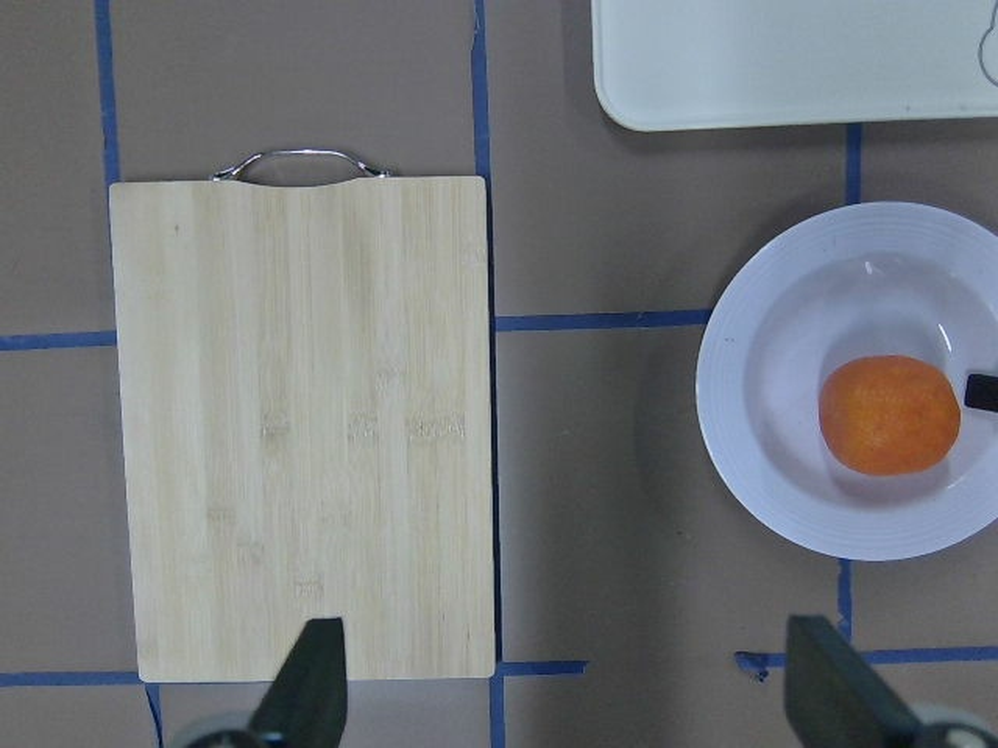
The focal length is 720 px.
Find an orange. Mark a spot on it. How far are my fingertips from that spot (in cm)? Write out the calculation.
Where the fingertips would meet: pixel (559, 636), depth ≈ 16.0 cm
Orange: pixel (889, 409), depth ≈ 41.3 cm
Forward = object depth − fingertip depth = 41.3 − 16.0 = 25.3 cm
Right of the fingertips ≈ 20.9 cm
Down from the fingertips ≈ -3.9 cm
Straight-line distance = √(forward² + right² + down²) = √(25.3² + 20.9² + (-3.9)²) = 33.0 cm
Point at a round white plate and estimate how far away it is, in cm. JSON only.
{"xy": [870, 279], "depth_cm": 45.7}
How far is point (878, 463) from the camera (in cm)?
42.3
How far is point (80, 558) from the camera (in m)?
0.492
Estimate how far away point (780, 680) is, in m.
0.499
